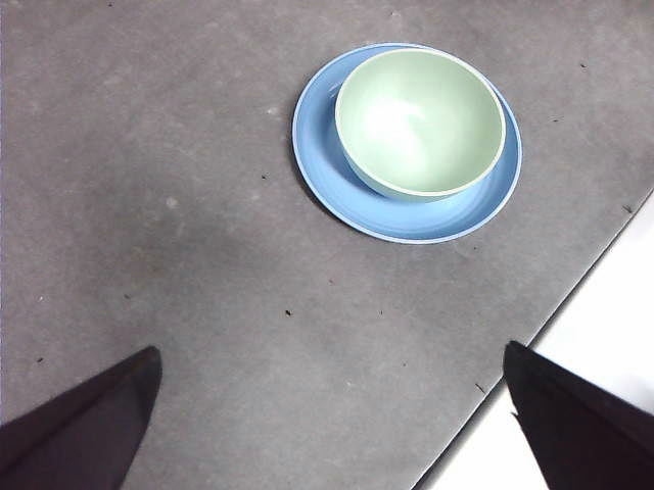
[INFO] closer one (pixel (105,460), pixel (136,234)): pixel (105,460)
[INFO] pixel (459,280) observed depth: 0.387 metres
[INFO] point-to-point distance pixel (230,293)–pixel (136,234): 0.093 metres
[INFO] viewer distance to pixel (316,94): 0.415 metres
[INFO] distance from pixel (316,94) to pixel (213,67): 0.108 metres
